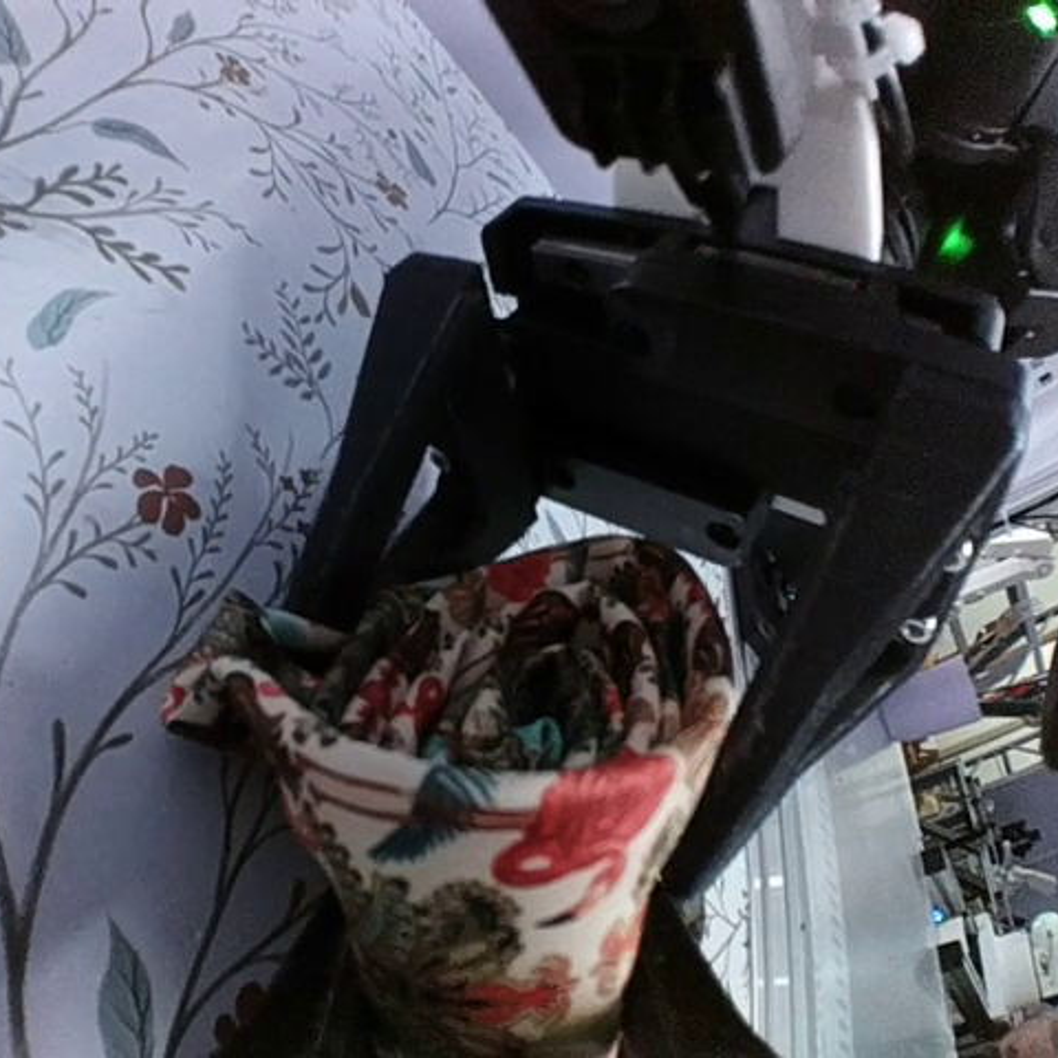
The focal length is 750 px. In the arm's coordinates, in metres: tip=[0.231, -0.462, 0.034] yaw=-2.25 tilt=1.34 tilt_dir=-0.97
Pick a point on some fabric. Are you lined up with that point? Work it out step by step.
Fabric: pixel (492, 876)
Where the gripper would land if lowered vertically: (496, 899)
Error right in the image ≈ -0.035 m
Error up in the image ≈ -0.009 m, after correcting for the viewing angle (in raw pixels, the point is above the landing spot)
Image right, in the arm's axes = (cos(yaw), sin(yaw)) = (cos(-2.25), sin(-2.25)) = (-0.628, -0.778)
Image up, in the arm's axes = (-sin(yaw), cos(yaw)) = (0.778, -0.628)
Move = error right × image right + error up × image up = -0.035 × (-0.628, -0.778) + (-0.009) × (0.778, -0.628) = (0.015, 0.033) m
New position = tip + move = (0.231, -0.462) + (0.015, 0.033) = (0.246, -0.429) m
Distance to move = √(0.015² + 0.033²) = 0.036 m
Lined up (within 0.02 m)? 0.036 ≥ 0.02, so no
